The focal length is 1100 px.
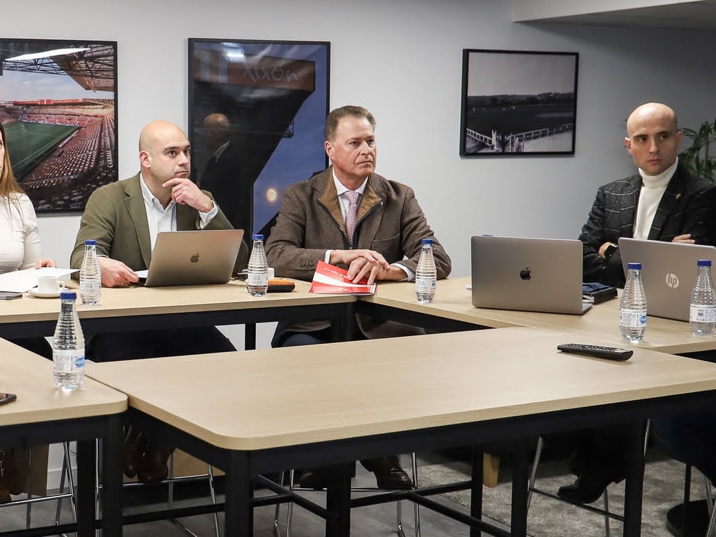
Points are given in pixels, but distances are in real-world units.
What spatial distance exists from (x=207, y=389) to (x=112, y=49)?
3.72 meters

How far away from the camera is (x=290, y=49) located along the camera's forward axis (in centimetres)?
604

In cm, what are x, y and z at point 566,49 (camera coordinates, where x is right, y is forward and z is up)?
(126, 715, 136)

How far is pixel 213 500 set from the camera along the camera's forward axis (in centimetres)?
387

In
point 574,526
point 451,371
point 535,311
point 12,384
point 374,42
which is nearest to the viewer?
point 12,384

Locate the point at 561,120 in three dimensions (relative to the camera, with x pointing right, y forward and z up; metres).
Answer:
(1.24, 7.20, 0.93)

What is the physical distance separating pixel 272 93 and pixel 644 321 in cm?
338

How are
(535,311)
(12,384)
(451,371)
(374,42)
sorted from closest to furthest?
1. (12,384)
2. (451,371)
3. (535,311)
4. (374,42)

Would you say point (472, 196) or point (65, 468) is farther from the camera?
point (472, 196)

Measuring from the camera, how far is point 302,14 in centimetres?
610

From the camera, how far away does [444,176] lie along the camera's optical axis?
22.1 ft

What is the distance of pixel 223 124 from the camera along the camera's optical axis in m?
5.88

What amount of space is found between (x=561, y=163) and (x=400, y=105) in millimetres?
1288

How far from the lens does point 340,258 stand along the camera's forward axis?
3.96 meters

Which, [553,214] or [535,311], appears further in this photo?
[553,214]

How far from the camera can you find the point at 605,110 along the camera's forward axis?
741cm

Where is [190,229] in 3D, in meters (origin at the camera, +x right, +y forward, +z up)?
(-0.66, 4.28, 0.15)

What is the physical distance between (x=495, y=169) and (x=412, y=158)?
0.63 metres

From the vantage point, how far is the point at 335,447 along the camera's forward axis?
1.90 meters

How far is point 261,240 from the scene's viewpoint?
369 centimetres

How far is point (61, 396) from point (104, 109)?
147 inches

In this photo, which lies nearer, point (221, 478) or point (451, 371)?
point (451, 371)

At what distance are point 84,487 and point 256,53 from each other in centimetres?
416
